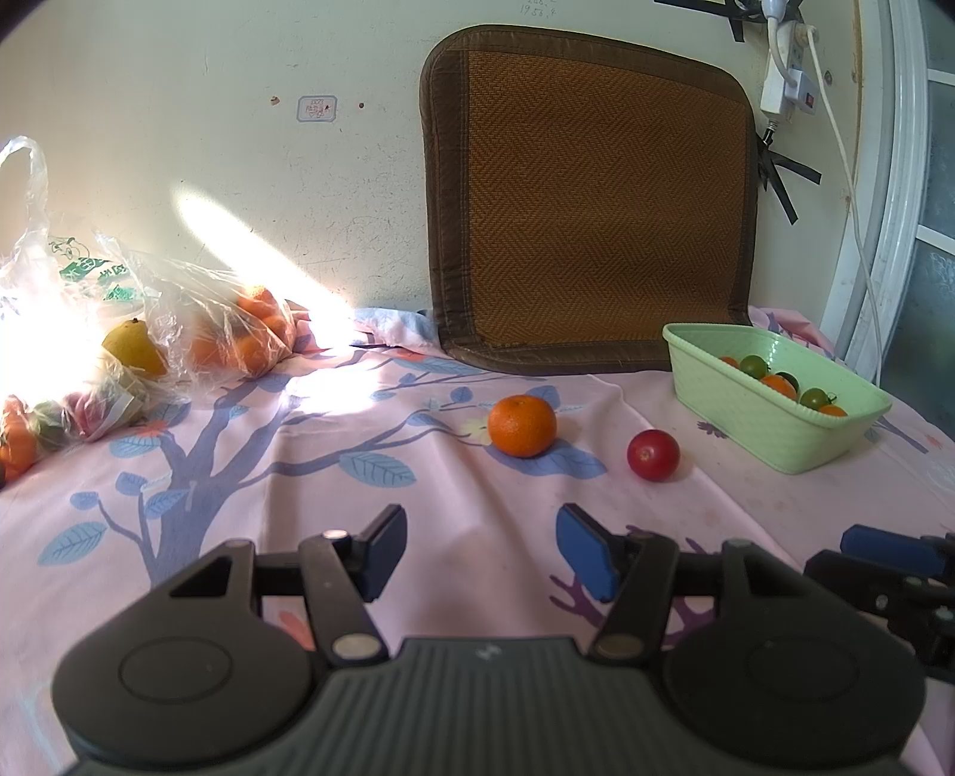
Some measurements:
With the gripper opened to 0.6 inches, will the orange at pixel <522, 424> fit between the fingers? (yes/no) no
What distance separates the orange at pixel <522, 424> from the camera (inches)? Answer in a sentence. Looking through the camera, the orange at pixel <522, 424> is about 9.3 inches away.
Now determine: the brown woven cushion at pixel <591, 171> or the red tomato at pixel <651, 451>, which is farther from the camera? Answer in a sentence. Measured from the camera, the farther of the brown woven cushion at pixel <591, 171> and the red tomato at pixel <651, 451> is the brown woven cushion.
